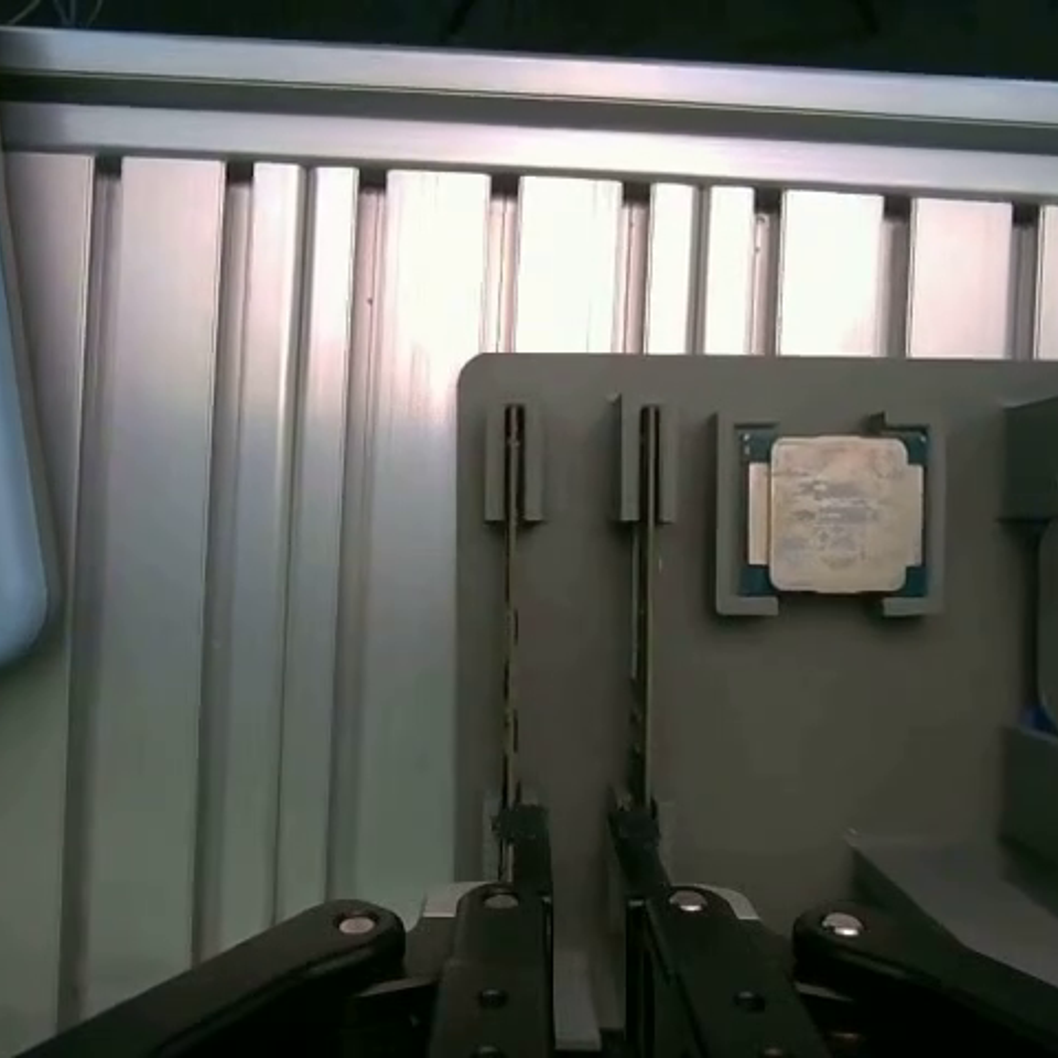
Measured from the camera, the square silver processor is 24.0 cm away.
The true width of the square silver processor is 4.3 cm.
